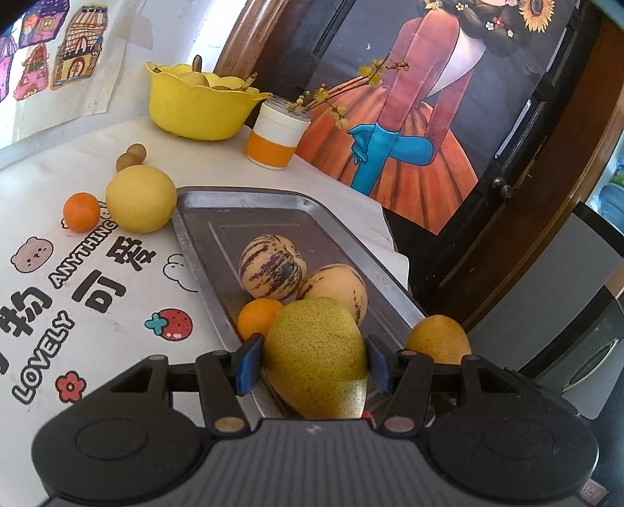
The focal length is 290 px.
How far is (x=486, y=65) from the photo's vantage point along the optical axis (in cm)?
55.9

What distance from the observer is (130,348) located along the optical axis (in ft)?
0.450

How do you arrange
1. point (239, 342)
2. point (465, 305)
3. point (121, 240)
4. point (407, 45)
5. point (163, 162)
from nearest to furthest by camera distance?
1. point (239, 342)
2. point (121, 240)
3. point (163, 162)
4. point (407, 45)
5. point (465, 305)

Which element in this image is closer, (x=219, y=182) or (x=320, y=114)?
(x=219, y=182)

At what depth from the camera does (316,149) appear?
0.755 metres

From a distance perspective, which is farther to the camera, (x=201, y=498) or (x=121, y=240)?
(x=121, y=240)

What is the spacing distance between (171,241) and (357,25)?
2.351ft

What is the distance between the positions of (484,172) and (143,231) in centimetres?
92.7

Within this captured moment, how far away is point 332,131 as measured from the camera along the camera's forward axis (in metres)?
0.721

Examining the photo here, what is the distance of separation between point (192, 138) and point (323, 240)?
0.857 feet

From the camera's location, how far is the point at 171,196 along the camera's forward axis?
7.90 inches

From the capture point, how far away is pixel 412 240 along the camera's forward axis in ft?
3.043

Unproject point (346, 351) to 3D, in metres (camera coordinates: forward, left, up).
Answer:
(0.122, -0.014, -0.036)

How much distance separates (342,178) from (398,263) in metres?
0.512

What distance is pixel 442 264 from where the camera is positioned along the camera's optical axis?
0.972 meters

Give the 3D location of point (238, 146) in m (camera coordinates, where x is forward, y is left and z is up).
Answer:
(0.446, 0.127, 0.208)

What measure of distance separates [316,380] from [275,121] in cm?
37.7

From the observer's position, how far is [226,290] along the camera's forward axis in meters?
0.208

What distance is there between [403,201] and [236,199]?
2.177ft

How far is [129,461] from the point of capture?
0.128 feet

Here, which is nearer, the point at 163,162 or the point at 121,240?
the point at 121,240

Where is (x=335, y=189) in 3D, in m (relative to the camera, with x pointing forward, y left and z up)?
(0.497, -0.039, 0.141)

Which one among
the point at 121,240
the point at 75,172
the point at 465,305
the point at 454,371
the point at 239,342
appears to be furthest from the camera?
the point at 465,305
